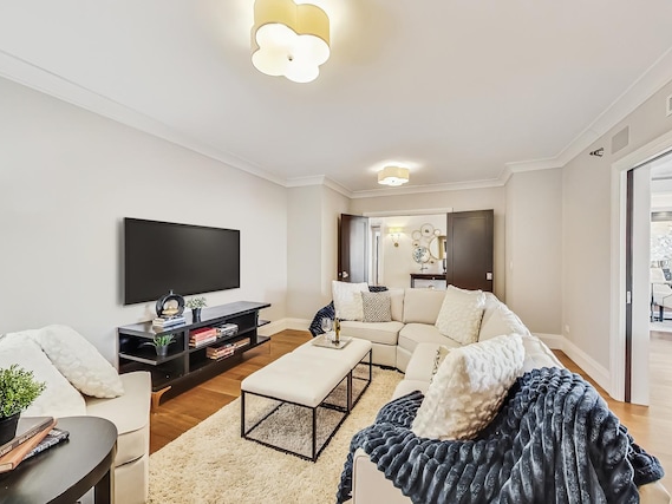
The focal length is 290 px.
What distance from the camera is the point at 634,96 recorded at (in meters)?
2.15

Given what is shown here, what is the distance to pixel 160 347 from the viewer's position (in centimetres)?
256

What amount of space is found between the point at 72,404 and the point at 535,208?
489 cm

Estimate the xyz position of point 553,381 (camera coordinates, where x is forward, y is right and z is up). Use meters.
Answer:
(0.93, 0.72, -0.43)

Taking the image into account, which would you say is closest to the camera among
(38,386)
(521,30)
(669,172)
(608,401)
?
(38,386)

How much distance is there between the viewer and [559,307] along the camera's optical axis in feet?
12.4

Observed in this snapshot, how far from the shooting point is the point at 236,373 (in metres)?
3.12

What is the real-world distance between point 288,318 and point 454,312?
9.45 feet

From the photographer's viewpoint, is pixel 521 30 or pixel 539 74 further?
pixel 539 74

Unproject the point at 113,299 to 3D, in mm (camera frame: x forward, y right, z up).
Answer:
(2564, -1924, -413)

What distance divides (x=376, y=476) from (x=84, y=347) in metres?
1.79

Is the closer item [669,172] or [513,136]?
[513,136]

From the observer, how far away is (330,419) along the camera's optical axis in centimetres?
222

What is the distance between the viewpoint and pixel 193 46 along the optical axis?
5.87 ft

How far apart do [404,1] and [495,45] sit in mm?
681

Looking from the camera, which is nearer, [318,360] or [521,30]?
[521,30]

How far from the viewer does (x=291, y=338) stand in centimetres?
439

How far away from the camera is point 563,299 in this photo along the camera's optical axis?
3698mm

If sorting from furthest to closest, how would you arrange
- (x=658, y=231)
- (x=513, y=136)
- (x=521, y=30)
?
(x=658, y=231) > (x=513, y=136) > (x=521, y=30)

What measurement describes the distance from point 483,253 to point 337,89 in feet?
11.9

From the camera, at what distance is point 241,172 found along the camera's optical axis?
397 centimetres

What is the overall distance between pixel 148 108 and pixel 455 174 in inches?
156

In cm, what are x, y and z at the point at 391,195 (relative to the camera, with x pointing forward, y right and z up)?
(552, 108, 108)
